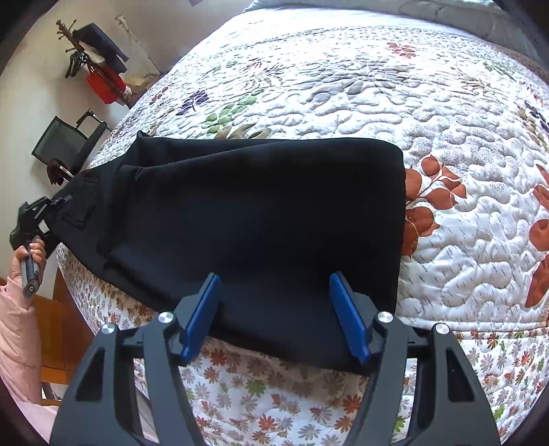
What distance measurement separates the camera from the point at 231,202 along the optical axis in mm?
144

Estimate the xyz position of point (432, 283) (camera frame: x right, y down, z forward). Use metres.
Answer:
(0.097, 0.036, 0.101)

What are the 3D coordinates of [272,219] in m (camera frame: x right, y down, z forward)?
(-0.002, -0.004, 0.132)

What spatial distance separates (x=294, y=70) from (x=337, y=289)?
29.8 centimetres

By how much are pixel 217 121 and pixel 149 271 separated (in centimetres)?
20.1

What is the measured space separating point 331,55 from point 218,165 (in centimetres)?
28.1

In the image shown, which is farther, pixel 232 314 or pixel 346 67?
pixel 346 67

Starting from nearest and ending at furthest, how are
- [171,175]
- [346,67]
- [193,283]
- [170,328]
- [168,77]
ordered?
[170,328]
[193,283]
[171,175]
[346,67]
[168,77]

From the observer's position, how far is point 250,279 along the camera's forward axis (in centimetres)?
13.1

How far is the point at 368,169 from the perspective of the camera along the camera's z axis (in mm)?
112

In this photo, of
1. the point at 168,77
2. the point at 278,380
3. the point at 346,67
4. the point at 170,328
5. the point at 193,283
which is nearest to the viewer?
the point at 170,328

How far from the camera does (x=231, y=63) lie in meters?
0.368

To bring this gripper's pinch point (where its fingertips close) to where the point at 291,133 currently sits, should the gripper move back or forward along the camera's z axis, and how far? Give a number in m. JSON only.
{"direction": "forward", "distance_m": 0.057}

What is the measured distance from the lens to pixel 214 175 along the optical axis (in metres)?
0.149

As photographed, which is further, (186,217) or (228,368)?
(186,217)

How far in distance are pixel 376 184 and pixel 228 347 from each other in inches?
5.70

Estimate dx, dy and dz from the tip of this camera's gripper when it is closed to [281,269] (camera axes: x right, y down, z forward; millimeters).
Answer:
(2, -9, -1)

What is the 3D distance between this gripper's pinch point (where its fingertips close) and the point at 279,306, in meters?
0.016

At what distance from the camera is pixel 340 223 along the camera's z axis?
119 millimetres

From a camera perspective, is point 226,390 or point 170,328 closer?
point 170,328

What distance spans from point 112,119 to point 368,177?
7.773ft

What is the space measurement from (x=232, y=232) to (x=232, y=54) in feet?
1.837

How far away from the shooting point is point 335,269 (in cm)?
11.9

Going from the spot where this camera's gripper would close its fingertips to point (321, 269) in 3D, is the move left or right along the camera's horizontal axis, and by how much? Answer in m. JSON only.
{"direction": "right", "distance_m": 0.026}

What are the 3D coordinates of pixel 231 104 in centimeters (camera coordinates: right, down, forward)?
(-6.3, -17.0, 25.5)

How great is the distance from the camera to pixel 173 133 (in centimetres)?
27.4

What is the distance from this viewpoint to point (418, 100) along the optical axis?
15.1cm
